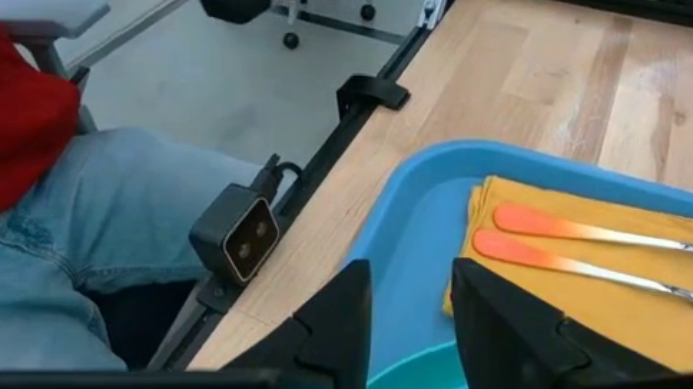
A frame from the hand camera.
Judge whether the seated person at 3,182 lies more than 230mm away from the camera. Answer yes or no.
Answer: yes
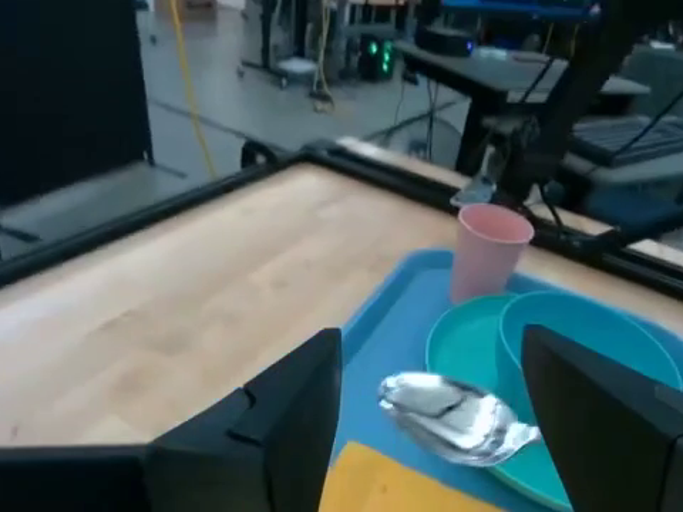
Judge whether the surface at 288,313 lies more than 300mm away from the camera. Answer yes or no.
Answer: yes
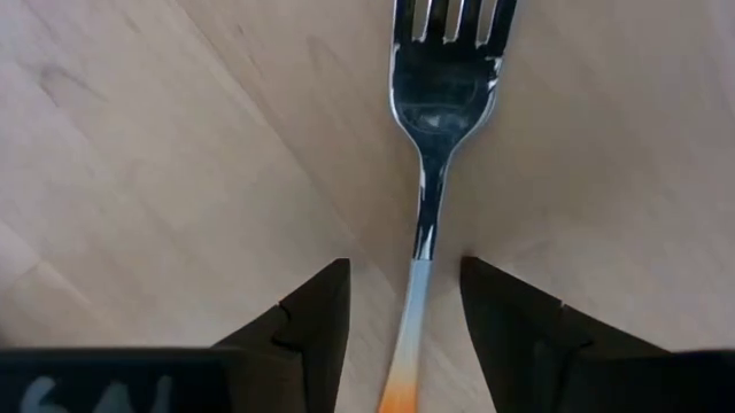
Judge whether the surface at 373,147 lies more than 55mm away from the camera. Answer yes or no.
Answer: yes
